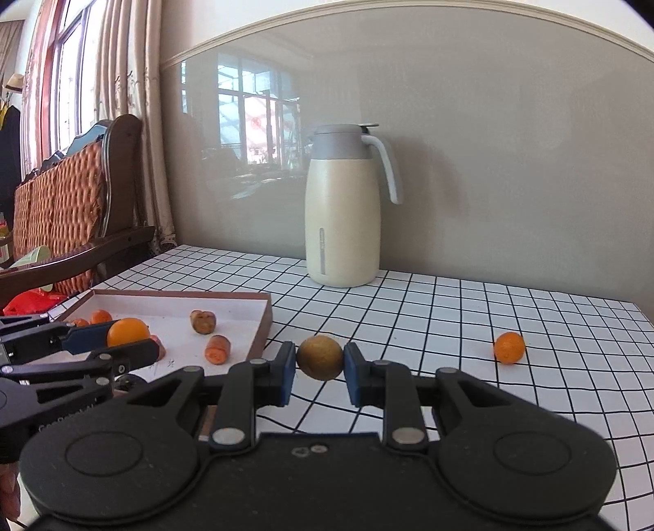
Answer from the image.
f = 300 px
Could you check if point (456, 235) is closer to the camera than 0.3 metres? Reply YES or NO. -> NO
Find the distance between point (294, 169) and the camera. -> 0.63 metres
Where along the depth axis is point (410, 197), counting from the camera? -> 0.55 metres
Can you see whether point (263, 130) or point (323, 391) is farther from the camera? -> point (263, 130)
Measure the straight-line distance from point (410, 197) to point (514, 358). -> 0.36 metres
